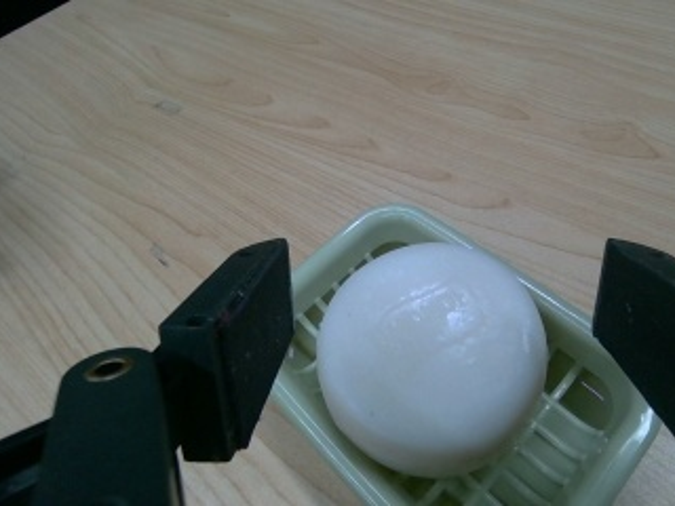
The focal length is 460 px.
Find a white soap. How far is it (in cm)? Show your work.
Position in the image: (433, 342)
Endpoints: (379, 459), (482, 254)
Apparent size = √((482 − 379)² + (459 − 254)²) = 229 px
Physical size ≈ 6.4 cm
Distance = focal length × physical size ÷ apparent size = 460 × 6.4 ÷ 229 = 12.9 cm
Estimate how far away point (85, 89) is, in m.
0.327
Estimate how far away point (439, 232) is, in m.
0.170
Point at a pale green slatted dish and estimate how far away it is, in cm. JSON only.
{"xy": [570, 460], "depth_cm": 13.2}
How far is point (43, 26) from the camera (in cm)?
39.5
